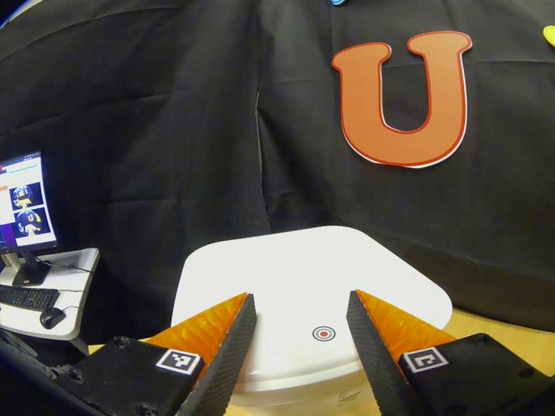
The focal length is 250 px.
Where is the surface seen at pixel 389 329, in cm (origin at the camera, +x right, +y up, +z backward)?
(5.1, -6.7, -9.3)

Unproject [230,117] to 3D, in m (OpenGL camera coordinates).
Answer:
(-0.152, 0.312, -0.686)

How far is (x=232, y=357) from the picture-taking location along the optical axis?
9.0cm

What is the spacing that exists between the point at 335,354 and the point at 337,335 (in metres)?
0.016

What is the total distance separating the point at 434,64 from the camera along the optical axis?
28.0cm

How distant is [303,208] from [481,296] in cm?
51.9

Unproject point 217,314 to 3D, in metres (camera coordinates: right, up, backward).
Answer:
(-0.035, -0.066, -0.120)

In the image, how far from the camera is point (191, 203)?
0.746 m

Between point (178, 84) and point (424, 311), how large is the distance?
82.3 cm

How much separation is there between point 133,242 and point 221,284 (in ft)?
2.423

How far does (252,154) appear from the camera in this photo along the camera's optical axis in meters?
0.735

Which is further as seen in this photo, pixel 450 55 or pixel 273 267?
pixel 450 55

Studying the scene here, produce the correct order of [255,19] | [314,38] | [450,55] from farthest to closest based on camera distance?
1. [255,19]
2. [314,38]
3. [450,55]

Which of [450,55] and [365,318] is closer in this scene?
[365,318]

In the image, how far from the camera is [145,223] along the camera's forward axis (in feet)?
2.432

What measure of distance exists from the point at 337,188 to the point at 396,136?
204 millimetres

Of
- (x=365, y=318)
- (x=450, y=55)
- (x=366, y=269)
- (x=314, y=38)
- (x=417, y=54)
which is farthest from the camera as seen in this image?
(x=314, y=38)

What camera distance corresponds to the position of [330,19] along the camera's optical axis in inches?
16.31

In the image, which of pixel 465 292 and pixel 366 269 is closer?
pixel 366 269

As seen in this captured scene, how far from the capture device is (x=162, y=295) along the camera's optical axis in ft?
2.721

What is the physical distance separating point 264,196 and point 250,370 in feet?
2.244

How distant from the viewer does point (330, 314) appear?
14.5cm

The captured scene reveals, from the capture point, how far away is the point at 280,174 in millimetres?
712
